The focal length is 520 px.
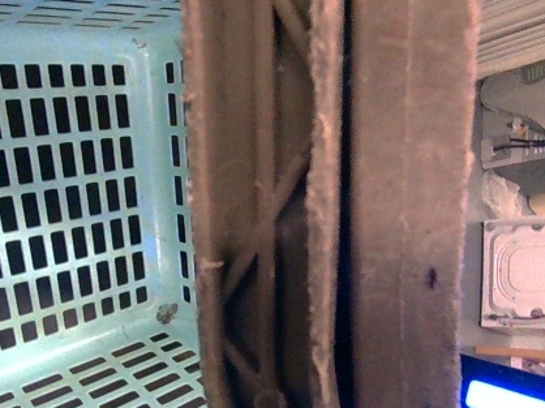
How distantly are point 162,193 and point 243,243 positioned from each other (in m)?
0.300

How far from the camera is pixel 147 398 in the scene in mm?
303

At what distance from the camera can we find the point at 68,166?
325mm

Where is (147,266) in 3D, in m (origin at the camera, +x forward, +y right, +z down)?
(0.372, -0.090, 0.045)

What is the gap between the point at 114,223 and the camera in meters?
0.352

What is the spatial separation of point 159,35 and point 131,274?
16.0 cm

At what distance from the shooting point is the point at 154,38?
33.1 centimetres

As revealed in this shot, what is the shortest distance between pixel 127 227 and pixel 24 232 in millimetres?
67

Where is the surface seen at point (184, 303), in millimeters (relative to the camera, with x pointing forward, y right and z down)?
(378, -65, 73)

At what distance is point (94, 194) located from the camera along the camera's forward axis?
34.0cm

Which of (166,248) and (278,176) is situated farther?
(166,248)

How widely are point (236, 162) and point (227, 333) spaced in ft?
0.079

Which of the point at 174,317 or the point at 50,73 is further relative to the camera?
the point at 174,317

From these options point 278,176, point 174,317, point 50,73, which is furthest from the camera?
point 174,317

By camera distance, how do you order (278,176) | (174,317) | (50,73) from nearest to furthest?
1. (278,176)
2. (50,73)
3. (174,317)

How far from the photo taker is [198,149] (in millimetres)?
70

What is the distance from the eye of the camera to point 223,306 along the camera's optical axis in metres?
0.072

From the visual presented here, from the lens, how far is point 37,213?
0.318 metres

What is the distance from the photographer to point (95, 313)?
0.352m

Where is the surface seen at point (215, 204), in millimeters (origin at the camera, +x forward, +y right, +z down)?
(72, -8, 0)

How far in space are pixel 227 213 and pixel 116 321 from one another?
12.55 inches

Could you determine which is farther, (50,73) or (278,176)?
(50,73)

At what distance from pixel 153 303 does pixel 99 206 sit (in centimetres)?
8.3
